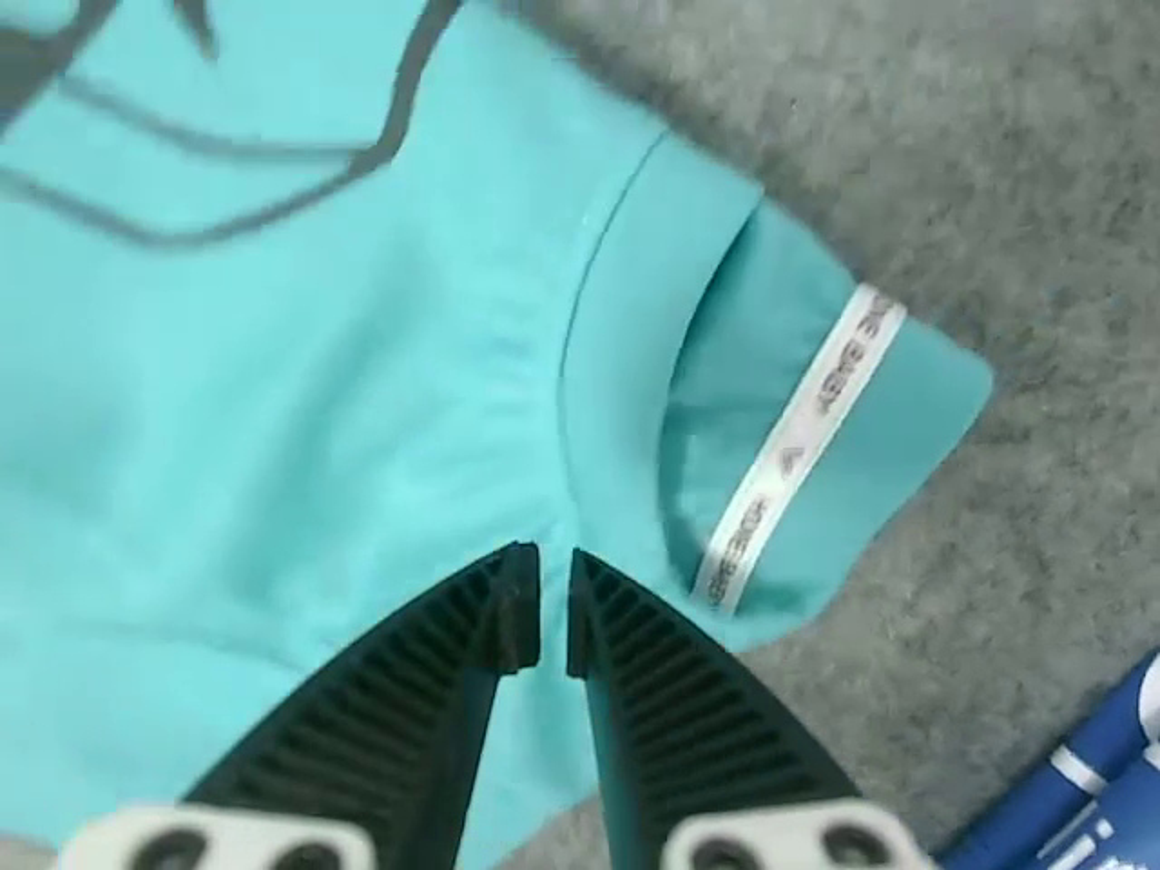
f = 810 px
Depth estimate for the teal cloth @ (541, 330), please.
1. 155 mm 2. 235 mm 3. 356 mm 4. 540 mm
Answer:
1
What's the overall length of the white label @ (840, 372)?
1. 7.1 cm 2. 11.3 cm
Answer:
1
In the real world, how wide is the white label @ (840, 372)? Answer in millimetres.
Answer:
11 mm
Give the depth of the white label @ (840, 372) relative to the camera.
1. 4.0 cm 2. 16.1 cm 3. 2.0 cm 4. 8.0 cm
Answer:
2
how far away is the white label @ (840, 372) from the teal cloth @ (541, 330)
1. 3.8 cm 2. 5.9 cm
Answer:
2
